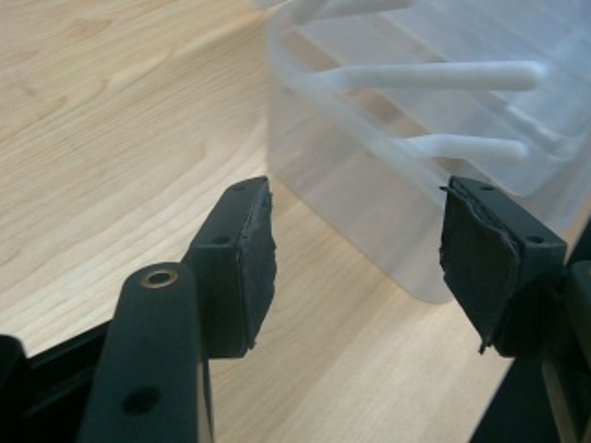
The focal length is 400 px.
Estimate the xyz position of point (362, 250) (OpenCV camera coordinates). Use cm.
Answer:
(4.7, 2.0, 27.1)

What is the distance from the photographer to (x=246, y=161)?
0.979 feet

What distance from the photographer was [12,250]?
24.4 centimetres

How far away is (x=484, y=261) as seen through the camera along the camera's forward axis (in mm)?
90

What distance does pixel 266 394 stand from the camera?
0.718ft

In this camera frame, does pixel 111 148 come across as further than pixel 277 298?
Yes

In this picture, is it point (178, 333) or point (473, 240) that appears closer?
point (178, 333)

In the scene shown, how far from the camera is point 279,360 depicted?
229 mm

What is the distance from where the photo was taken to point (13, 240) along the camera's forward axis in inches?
9.73

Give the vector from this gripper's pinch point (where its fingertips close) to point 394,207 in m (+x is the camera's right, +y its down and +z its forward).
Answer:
(0.035, -0.010, 0.109)

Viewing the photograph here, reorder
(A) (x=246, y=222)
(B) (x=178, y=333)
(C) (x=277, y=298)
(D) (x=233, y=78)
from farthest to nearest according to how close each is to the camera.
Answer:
(D) (x=233, y=78), (C) (x=277, y=298), (A) (x=246, y=222), (B) (x=178, y=333)

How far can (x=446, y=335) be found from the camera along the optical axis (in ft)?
0.815

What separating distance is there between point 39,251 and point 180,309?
0.220 meters

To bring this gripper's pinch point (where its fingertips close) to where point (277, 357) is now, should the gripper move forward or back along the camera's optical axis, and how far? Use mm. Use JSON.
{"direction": "forward", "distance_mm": 120}

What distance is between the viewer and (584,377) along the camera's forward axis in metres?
0.068

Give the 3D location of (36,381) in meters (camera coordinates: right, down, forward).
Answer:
(-0.040, 0.025, 0.065)

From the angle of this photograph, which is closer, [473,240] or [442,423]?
[473,240]

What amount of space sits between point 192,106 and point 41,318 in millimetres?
179

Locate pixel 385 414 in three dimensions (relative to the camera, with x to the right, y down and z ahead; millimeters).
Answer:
(50, 108, 220)

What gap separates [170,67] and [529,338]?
0.334 meters

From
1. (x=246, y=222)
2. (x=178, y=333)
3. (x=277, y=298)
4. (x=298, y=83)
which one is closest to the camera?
(x=178, y=333)

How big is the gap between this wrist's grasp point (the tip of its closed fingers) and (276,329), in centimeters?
14.5

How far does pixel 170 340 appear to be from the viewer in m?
0.061

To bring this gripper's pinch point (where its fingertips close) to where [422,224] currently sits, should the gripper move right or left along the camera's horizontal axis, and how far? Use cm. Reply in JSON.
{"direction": "right", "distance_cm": 4.9}

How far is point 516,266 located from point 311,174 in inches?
7.46

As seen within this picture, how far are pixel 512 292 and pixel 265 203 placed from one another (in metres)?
0.060

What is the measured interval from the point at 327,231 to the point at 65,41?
0.866ft
